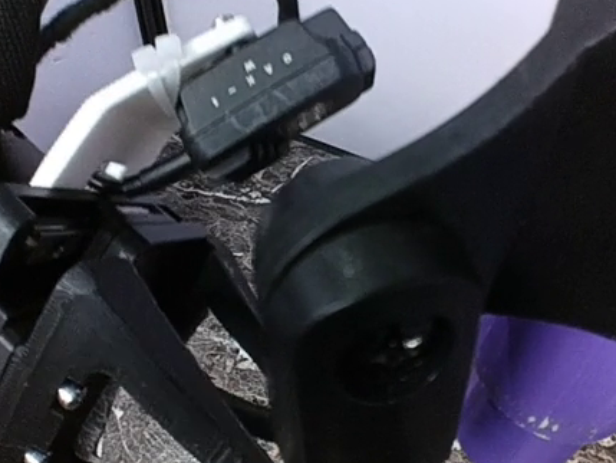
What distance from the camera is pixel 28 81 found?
113 millimetres

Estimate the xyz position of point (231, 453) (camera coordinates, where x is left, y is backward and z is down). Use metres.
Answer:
(0.017, -0.098, 0.048)

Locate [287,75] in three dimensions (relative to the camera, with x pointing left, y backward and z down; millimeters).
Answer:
(5, -115, -37)

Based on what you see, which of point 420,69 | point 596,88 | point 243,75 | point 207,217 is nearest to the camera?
point 596,88

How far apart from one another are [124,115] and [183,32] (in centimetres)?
59.9

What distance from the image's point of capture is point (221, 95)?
116 millimetres

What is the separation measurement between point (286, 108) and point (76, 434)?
9.0 centimetres

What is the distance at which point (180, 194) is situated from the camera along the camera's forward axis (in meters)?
0.510

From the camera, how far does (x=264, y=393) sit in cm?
33.4

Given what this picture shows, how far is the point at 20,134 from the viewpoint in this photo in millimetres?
139

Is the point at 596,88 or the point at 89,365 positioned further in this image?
the point at 89,365

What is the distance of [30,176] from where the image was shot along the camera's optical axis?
126 millimetres

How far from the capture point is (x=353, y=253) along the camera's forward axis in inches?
1.63

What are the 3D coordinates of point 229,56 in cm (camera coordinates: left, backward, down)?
(2.0, -11.6, -4.3)

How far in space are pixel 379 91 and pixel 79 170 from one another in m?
0.415

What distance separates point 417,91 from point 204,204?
0.241m

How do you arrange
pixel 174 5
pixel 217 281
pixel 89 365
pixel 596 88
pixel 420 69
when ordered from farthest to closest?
pixel 174 5
pixel 420 69
pixel 217 281
pixel 89 365
pixel 596 88

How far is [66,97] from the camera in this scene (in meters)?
0.596

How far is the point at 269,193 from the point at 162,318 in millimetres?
403

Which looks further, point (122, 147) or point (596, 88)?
point (122, 147)

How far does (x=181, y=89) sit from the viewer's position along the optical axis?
11.7 centimetres

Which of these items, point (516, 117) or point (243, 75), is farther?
point (243, 75)

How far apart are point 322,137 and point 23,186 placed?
500 millimetres
